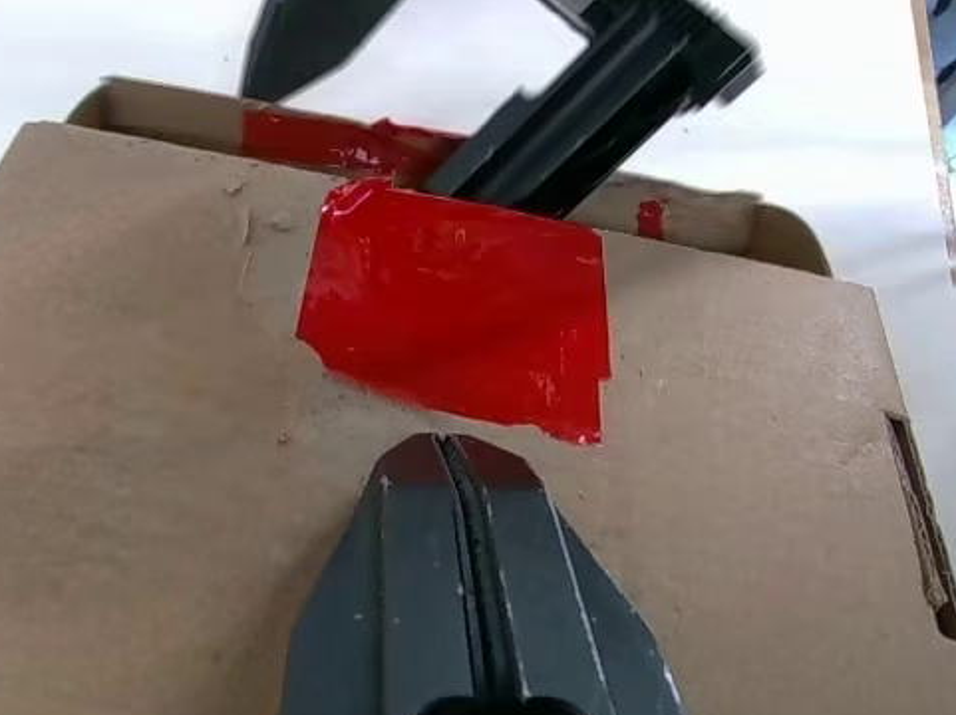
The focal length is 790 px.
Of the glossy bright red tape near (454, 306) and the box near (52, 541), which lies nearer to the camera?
the box
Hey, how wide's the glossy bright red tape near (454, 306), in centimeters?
about 4.7 cm
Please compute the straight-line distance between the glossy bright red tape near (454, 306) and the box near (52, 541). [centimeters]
about 6.5 cm
